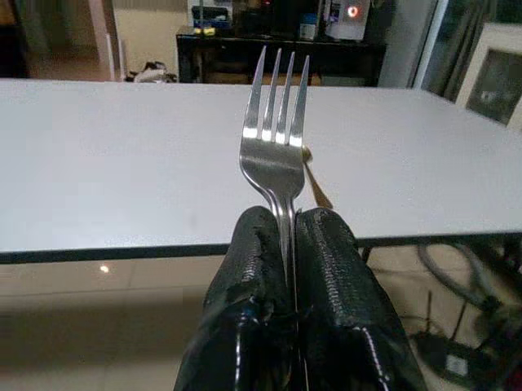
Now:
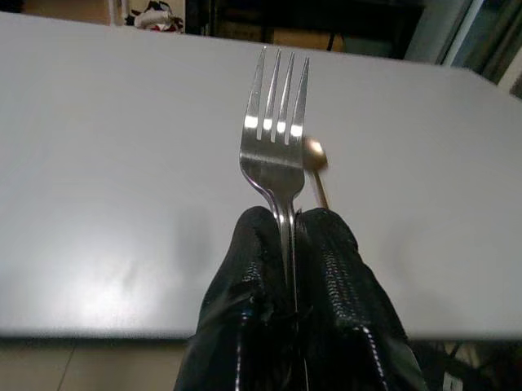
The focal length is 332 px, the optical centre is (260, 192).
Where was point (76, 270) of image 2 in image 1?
[159, 224]
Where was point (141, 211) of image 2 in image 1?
[192, 191]
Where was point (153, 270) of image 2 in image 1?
[209, 221]
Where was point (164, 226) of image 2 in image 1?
[209, 199]
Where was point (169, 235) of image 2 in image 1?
[214, 203]
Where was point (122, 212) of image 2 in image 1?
[179, 193]
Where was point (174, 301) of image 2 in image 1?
[227, 235]
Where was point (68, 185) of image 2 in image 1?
[138, 181]
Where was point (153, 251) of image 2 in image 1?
[206, 212]
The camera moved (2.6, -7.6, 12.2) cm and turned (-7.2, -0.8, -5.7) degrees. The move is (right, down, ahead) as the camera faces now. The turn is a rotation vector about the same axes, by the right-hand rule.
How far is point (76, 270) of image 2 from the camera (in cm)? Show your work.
Same point in image 1: (159, 224)
Lens distortion: small
Corrected for the turn = (159, 224) rotated by (7.2, 0.8, 5.7) degrees = (164, 172)
Disparity in y = 172 − 270 = -98 px
Pixels from centre = 172 − 192 = -20 px
Depth = (focal length × move down − pixels from centre × move ahead) ÷ disparity = (332 × (-7.6) − (-20) × 12.2) ÷ (-98) = (-2523.2 − (-244)) ÷ (-98) = -2279.2 ÷ (-98) = 23.3 cm
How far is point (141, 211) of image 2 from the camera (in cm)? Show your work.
Same point in image 1: (192, 191)
Lens distortion: small
Corrected for the turn = (192, 191) rotated by (7.2, 0.8, 5.7) degrees = (199, 143)
Disparity in y = 143 − 211 = -68 px
Pixels from centre = 143 − 192 = -49 px
Depth = (focal length × move down − pixels from centre × move ahead) ÷ disparity = (332 × (-7.6) − (-49) × 12.2) ÷ (-68) = (-2523.2 − (-597.8)) ÷ (-68) = -1925.4 ÷ (-68) = 28.3 cm
